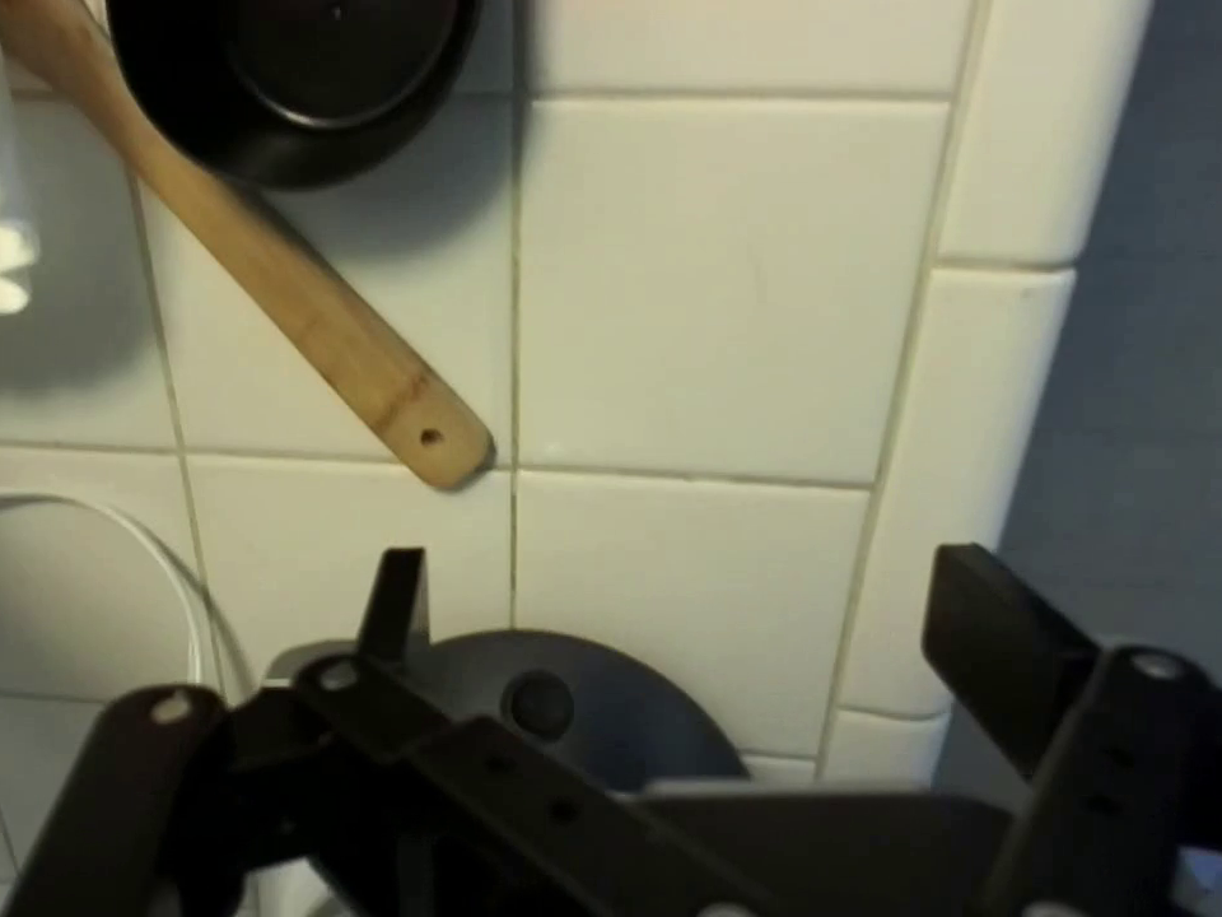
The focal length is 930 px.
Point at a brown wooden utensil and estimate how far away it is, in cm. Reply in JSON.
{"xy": [376, 371], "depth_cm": 28.1}
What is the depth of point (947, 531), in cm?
29.1
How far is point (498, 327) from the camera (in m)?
0.280
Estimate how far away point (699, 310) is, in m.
0.270
